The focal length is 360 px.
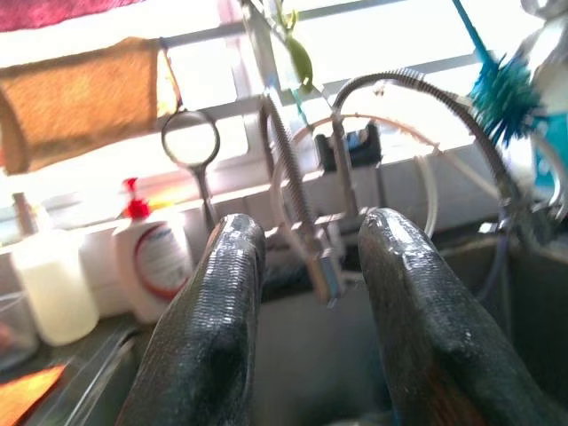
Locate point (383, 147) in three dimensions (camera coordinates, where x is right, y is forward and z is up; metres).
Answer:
(0.143, 0.523, 0.094)

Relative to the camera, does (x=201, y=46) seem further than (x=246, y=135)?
No

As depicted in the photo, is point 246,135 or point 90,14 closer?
point 90,14

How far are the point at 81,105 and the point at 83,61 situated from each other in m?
0.057

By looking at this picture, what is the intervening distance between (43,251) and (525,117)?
21.89 inches

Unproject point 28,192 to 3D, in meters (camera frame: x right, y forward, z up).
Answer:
(-0.312, 0.430, 0.024)

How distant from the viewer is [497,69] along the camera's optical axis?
0.349 meters

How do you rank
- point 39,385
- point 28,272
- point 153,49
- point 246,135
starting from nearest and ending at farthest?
point 39,385 < point 28,272 < point 153,49 < point 246,135

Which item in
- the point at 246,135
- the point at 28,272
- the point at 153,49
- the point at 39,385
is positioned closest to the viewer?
the point at 39,385

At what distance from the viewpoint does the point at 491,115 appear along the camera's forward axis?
1.135ft

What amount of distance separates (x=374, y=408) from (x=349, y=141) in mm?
382

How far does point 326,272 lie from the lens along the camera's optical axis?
26.8cm

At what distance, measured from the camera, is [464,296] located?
2.49 inches

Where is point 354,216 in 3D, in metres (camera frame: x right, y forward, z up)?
(0.091, 0.473, -0.006)

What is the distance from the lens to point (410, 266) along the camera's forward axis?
0.228 feet

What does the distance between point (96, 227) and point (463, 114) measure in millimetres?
488

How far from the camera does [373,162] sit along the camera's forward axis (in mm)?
511

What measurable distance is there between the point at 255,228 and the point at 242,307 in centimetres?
3.4

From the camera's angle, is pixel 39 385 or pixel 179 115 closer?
pixel 39 385

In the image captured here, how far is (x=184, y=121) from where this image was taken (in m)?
0.488

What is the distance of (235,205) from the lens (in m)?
0.512

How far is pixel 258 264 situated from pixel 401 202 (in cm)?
46.1

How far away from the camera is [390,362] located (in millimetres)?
76
